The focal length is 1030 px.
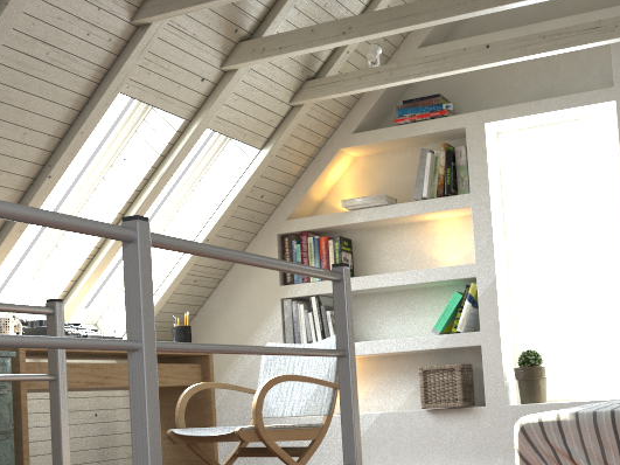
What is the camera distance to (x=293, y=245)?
527 centimetres

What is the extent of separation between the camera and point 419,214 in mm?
4967

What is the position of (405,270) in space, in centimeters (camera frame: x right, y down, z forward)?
(48, 19, 517)

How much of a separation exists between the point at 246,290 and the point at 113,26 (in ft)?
6.59

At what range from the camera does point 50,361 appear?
8.51ft

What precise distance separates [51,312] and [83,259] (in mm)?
1830

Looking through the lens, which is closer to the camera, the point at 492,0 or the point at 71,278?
the point at 492,0

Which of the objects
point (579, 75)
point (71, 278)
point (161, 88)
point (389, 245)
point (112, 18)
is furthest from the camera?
point (389, 245)

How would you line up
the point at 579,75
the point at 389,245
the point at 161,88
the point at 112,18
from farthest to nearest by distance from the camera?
1. the point at 389,245
2. the point at 579,75
3. the point at 161,88
4. the point at 112,18

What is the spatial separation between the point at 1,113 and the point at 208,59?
918mm

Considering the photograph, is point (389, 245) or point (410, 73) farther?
point (389, 245)

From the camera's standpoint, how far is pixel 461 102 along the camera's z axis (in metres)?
5.15

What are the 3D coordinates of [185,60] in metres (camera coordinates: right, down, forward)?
(-0.48, -0.65, 4.01)

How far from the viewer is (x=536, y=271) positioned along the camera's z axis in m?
4.99

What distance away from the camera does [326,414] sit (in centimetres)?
388

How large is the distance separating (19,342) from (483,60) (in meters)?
3.33

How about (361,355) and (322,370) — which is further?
(361,355)

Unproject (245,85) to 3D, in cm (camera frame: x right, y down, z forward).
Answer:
(-27, -61, 441)

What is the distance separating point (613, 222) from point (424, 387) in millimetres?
1186

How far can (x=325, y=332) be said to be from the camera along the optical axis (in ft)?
16.8

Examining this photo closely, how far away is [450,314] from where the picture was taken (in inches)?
192

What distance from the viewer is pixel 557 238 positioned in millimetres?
5012

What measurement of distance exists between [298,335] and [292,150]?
36.6 inches
